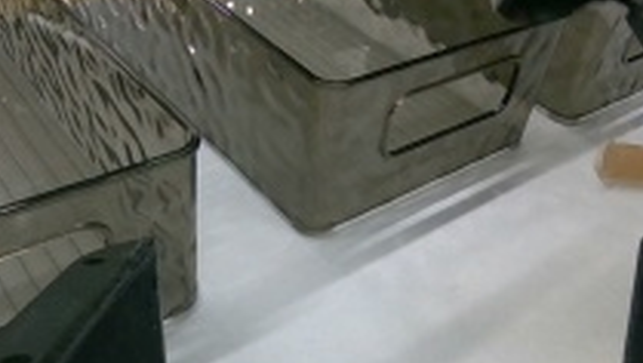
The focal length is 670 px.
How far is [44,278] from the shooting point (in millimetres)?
255

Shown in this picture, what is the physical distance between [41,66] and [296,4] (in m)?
0.196

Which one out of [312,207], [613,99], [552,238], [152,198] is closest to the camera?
[152,198]

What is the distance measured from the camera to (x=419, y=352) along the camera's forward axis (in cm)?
24.6

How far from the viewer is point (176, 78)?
33.9 cm

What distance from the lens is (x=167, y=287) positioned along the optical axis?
0.780 ft

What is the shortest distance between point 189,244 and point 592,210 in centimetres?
20.1

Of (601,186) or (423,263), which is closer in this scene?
(423,263)

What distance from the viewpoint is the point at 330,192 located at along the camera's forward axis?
0.278 meters

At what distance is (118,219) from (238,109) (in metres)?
0.108

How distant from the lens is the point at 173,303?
0.803ft

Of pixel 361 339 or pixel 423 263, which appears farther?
pixel 423 263

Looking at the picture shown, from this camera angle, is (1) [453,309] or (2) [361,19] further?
(2) [361,19]

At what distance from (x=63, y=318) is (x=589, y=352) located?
22.9 cm

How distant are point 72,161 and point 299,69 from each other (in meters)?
0.127

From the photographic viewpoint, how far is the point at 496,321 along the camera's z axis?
0.262 metres

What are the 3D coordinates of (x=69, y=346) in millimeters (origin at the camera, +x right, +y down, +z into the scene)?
(-27, 18, 71)

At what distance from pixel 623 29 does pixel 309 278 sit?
0.731 feet

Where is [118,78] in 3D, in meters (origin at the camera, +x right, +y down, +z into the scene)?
(-0.073, -0.037, 0.247)

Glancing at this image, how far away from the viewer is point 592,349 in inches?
10.02

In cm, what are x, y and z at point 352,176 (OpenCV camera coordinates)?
(1.3, -0.2, 28.1)

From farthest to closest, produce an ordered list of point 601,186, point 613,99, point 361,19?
point 361,19
point 613,99
point 601,186

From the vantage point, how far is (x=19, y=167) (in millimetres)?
304
